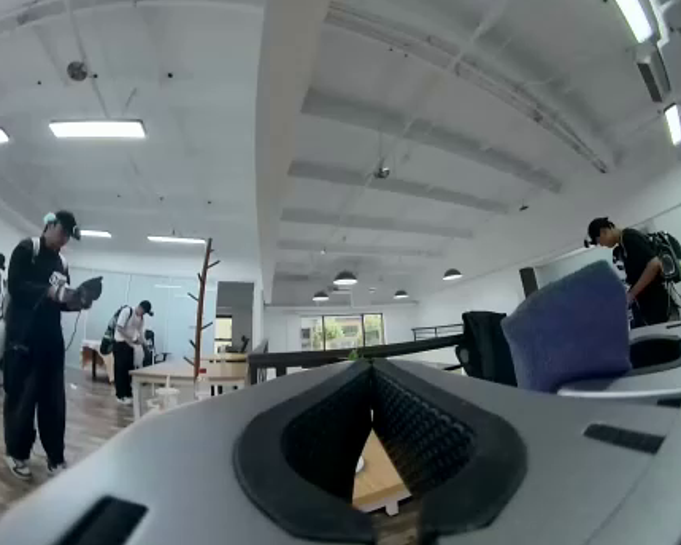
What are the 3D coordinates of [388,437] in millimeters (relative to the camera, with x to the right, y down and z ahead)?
(19, 73, 95)

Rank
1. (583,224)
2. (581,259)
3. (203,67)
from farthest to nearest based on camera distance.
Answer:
(581,259) → (583,224) → (203,67)

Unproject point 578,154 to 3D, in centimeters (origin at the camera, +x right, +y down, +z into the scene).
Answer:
(418.7, -200.6, 271.2)

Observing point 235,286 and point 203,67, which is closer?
point 203,67

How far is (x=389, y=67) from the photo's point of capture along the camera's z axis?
1.970 m

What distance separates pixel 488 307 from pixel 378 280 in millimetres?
3304

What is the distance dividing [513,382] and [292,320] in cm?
592.3

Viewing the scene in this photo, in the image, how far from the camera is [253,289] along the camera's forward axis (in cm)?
583.0

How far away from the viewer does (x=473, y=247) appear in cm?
662.6

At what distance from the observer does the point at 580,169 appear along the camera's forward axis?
3.256 meters

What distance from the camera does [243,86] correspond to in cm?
221.9

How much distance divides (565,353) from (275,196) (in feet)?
6.646

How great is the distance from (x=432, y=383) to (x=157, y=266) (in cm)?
665.4

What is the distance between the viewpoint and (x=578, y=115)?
190.5 cm

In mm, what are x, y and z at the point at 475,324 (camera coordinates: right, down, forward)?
(941, 391, 1530)

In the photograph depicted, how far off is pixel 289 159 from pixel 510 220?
18.923 feet

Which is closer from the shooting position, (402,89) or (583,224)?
(402,89)

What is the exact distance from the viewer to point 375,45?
1722 mm

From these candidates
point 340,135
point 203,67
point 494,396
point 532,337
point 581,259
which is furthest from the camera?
point 581,259

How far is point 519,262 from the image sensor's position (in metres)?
5.610

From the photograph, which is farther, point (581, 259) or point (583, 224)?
point (581, 259)

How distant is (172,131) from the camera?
2.714 meters

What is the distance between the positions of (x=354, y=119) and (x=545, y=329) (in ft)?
10.305
